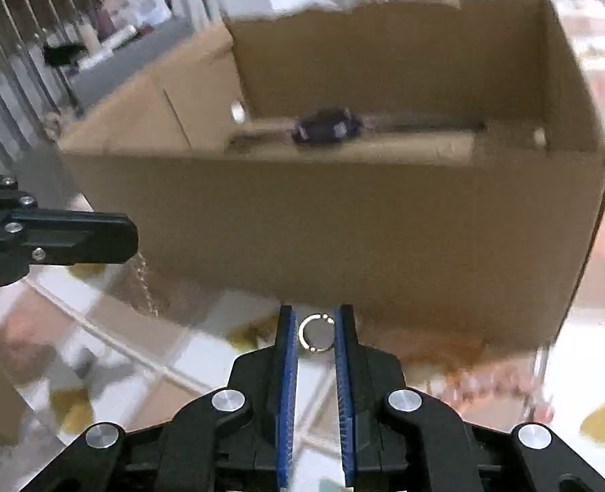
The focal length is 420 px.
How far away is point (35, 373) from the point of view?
0.249 meters

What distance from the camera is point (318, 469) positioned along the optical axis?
0.167 metres

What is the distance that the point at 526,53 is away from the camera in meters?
0.258

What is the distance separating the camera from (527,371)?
0.168 m

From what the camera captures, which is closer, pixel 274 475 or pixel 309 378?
pixel 274 475

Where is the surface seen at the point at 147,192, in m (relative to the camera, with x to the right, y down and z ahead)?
(-0.081, -0.027, 0.205)

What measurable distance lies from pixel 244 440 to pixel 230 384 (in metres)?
0.018

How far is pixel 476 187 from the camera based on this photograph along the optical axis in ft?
0.397

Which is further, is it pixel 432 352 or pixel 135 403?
pixel 135 403

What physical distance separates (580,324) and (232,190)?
0.584 ft

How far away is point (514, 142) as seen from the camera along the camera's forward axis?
0.913 feet

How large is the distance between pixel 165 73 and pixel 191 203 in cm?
16.7

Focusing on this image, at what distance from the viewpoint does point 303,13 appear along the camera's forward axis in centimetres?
31.3

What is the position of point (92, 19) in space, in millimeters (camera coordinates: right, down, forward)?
(-965, -996, 1505)

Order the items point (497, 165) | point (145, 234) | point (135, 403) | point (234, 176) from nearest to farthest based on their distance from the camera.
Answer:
point (497, 165) → point (234, 176) → point (135, 403) → point (145, 234)

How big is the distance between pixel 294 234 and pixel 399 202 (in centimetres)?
5.6

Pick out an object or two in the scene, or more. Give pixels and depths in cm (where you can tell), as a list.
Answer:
- box [344, 214]: 15.6 cm
- thin gold chain [144, 285]
- pink bead string [479, 386]
- watch [325, 126]: 33.3 cm
- railing [26, 32]: 193.0 cm
- small gold ring [316, 335]

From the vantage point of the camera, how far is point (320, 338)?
0.125 m
